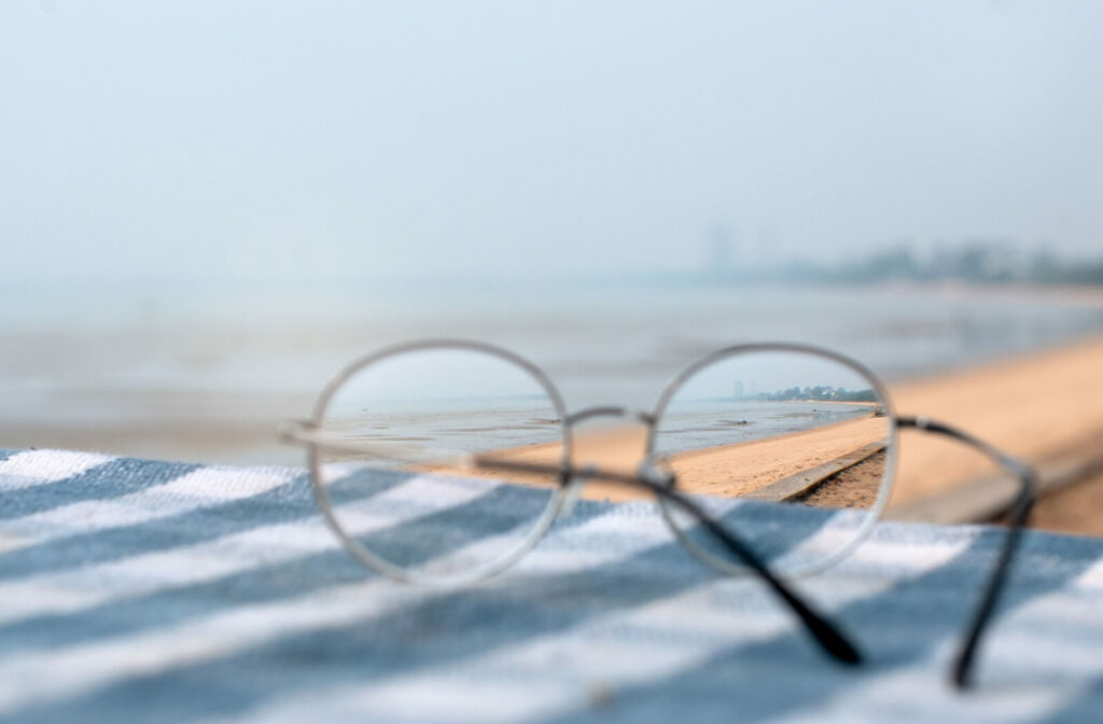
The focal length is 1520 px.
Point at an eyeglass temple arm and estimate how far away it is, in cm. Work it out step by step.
Pixel: (720, 532)
Edge pixels: (477, 456), (859, 654)
Span in the image = sqrt((859 - 477)^2 + (654 - 456)^2) = 430 px
Physical span ≈ 7.6 cm
Depth = focal length * physical span / span in the image = 1520 * 7.6 / 430 = 26.9 cm
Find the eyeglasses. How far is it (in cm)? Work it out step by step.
Pixel: (709, 434)
Edge pixels: (284, 434), (1029, 489)
Span in the image = sqrt((1029 - 284)^2 + (489 - 434)^2) = 747 px
Physical span ≈ 16.3 cm
Depth = focal length * physical span / span in the image = 1520 * 16.3 / 747 = 33.2 cm
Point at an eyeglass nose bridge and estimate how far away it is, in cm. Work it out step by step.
Pixel: (611, 413)
Edge pixels: (567, 415), (654, 416)
Span in the image = sqrt((654 - 567)^2 + (416 - 415)^2) = 87 px
Physical span ≈ 1.8 cm
Depth = focal length * physical span / span in the image = 1520 * 1.8 / 87 = 31.4 cm
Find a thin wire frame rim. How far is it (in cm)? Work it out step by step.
Pixel: (484, 568)
Edge pixels: (307, 457), (569, 470)
Span in the image = sqrt((569 - 307)^2 + (470 - 457)^2) = 262 px
Physical span ≈ 5.3 cm
Depth = focal length * physical span / span in the image = 1520 * 5.3 / 262 = 30.7 cm
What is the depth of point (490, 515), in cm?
32.7
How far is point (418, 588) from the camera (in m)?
0.291
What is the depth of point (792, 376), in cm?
34.8
